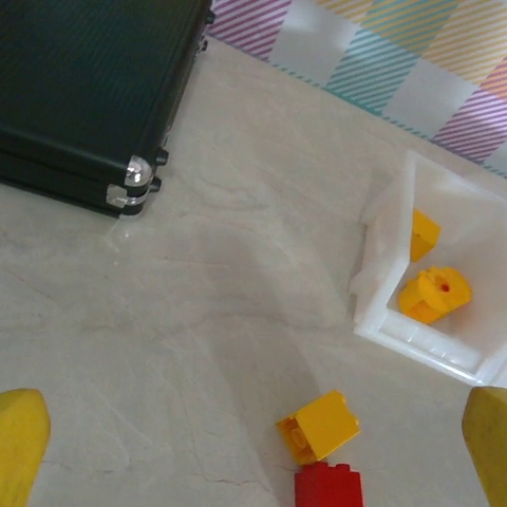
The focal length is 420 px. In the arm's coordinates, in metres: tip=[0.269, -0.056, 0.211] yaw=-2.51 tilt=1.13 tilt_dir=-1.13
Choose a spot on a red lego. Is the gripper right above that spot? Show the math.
Red lego: pixel (322, 485)
Where the gripper would land: (130, 500)
Error right in the picture ≈ 0.109 m
Error up in the picture ≈ 0.008 m
Picture right, in the arm's axes = (cos(yaw), sin(yaw)) = (cos(-2.51), sin(-2.51)) = (-0.807, -0.590)
Picture up, in the arm's axes = (-sin(yaw), cos(yaw)) = (0.590, -0.807)
Move = error right × picture right + error up × picture up = 0.109 × (-0.807, -0.590) + 0.008 × (0.590, -0.807) = (-0.083, -0.071) m
Goal = tip + move = (0.269, -0.056) + (-0.083, -0.071) = (0.186, -0.127) m
Length of the move = √((-0.083)² + (-0.071)²) = 0.109 m
Lined up (within 0.02 m)? 0.109 ≥ 0.02, so no
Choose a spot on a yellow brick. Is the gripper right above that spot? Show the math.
Yellow brick: pixel (425, 229)
Where the gripper would land: (130, 500)
Error right in the picture ≈ 0.240 m
Error up in the picture ≈ 0.233 m
Picture right, in the arm's axes = (cos(yaw), sin(yaw)) = (cos(-2.51), sin(-2.51)) = (-0.807, -0.590)
Picture up, in the arm's axes = (-sin(yaw), cos(yaw)) = (0.590, -0.807)
Move = error right × picture right + error up × picture up = 0.240 × (-0.807, -0.590) + 0.233 × (0.590, -0.807) = (-0.056, -0.330) m
Goal = tip + move = (0.269, -0.056) + (-0.056, -0.330) = (0.213, -0.386) m
Length of the move = √((-0.056)² + (-0.330)²) = 0.335 m
Lined up (within 0.02 m)? 0.335 ≥ 0.02, so no
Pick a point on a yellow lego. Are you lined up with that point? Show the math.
Yellow lego: pixel (322, 425)
Where the gripper would land: (130, 500)
Error right in the picture ≈ 0.111 m
Error up in the picture ≈ 0.043 m
Picture right, in the arm's axes = (cos(yaw), sin(yaw)) = (cos(-2.51), sin(-2.51)) = (-0.807, -0.590)
Picture up, in the arm's axes = (-sin(yaw), cos(yaw)) = (0.590, -0.807)
Move = error right × picture right + error up × picture up = 0.111 × (-0.807, -0.590) + 0.043 × (0.590, -0.807) = (-0.064, -0.100) m
Goal = tip + move = (0.269, -0.056) + (-0.064, -0.100) = (0.205, -0.156) m
Length of the move = √((-0.064)² + (-0.100)²) = 0.119 m
Lined up (within 0.02 m)? 0.119 ≥ 0.02, so no
